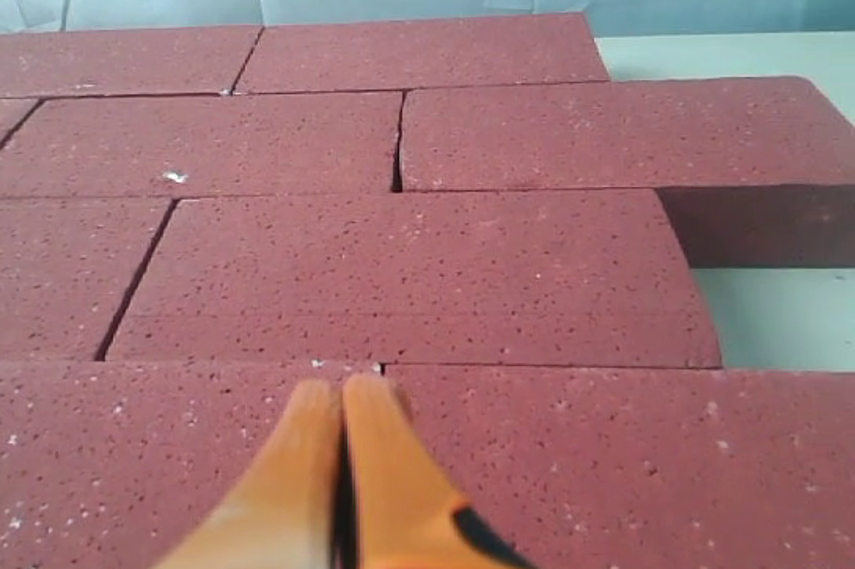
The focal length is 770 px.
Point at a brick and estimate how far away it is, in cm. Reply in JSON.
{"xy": [538, 49], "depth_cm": 51.5}
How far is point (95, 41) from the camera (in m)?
0.591
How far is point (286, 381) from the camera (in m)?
0.287
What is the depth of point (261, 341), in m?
0.308
